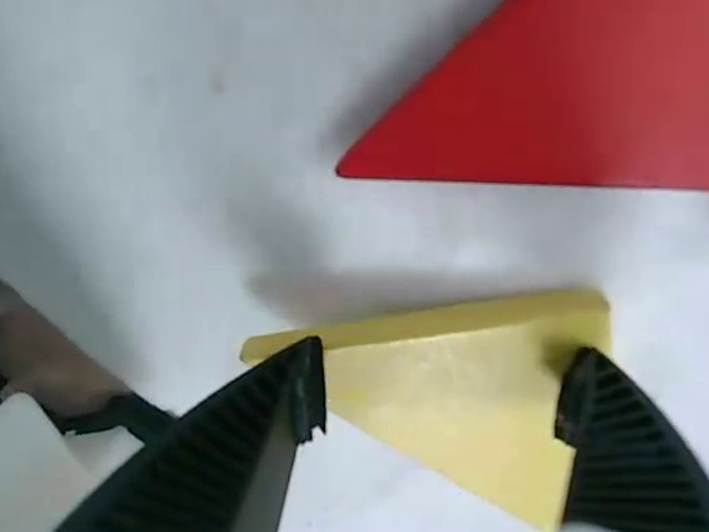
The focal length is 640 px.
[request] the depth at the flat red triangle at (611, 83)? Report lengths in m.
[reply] 0.094
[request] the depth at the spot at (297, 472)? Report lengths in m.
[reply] 0.153
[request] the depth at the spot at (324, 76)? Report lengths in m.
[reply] 0.108
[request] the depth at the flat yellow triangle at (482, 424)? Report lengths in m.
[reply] 0.131
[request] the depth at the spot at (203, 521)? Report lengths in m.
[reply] 0.085
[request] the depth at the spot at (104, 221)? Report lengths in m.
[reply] 0.128
